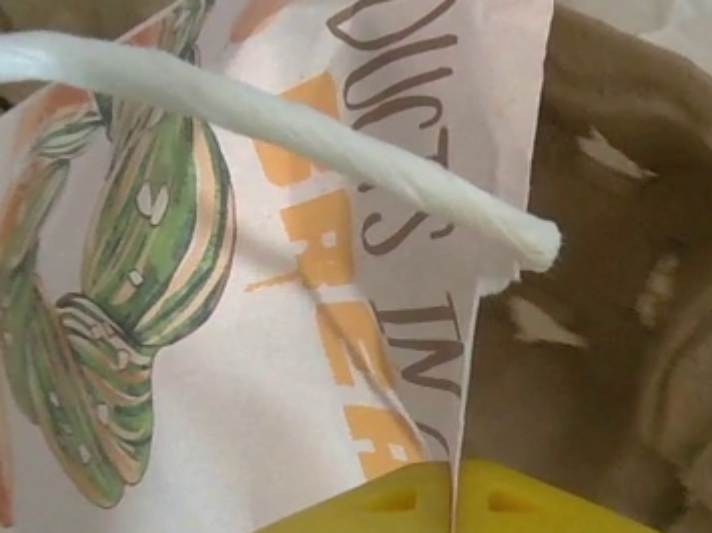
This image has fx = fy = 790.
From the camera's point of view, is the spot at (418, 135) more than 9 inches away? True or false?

False

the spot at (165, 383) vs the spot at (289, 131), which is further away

The spot at (165, 383)

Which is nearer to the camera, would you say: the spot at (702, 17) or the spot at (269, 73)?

The spot at (269, 73)

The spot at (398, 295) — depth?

4.1 inches

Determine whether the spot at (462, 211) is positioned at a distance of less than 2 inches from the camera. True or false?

False

